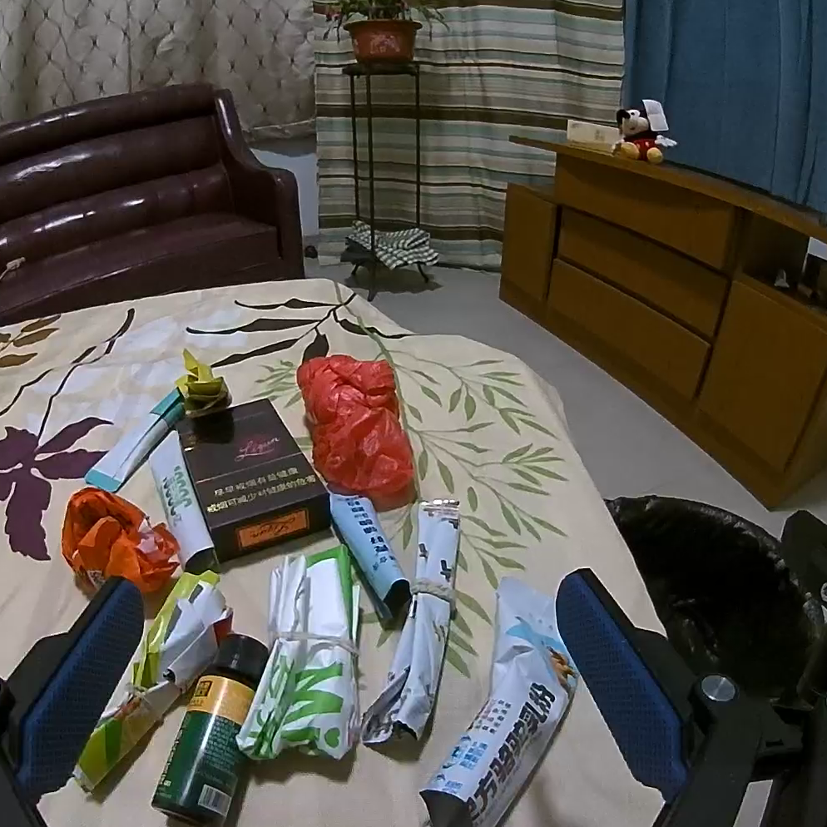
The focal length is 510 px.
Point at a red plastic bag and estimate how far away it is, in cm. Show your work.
Pixel: (361, 445)
Opposite edges: (313, 440), (399, 422)
Apparent span = √((399 − 313)² + (440 − 422)²) = 88 px
Actual span ≈ 4.5 cm
Distance = focal length × actual span / apparent span = 510 × 4.5 / 88 = 26.1 cm
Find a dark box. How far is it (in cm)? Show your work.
Pixel: (259, 490)
Opposite edges: (195, 493), (304, 456)
Apparent span = √((304 − 195)² + (493 − 456)²) = 115 px
Actual span ≈ 5.4 cm
Distance = focal length × actual span / apparent span = 510 × 5.4 / 115 = 23.9 cm
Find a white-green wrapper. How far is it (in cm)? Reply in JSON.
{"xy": [305, 704], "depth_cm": 14.2}
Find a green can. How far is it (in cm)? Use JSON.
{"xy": [199, 783], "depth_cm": 12.1}
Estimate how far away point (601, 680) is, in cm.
8.4
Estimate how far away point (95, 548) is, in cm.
18.4
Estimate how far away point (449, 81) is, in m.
1.767
